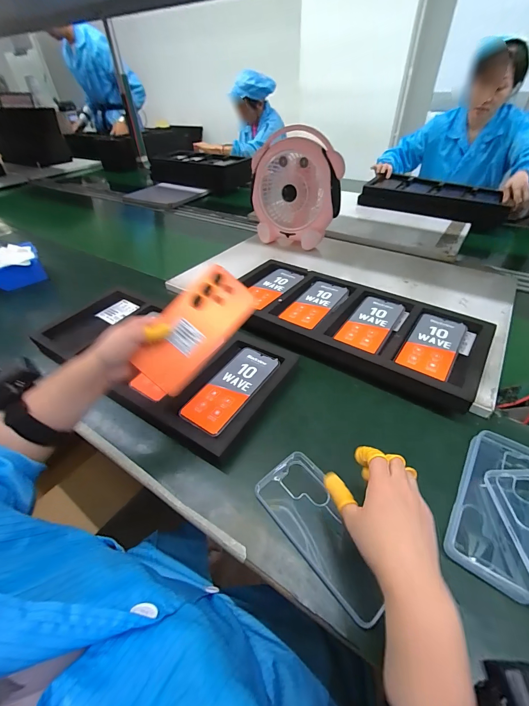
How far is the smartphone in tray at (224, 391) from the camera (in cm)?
48.9
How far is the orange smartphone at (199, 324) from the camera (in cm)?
39.4
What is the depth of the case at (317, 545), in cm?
34.8
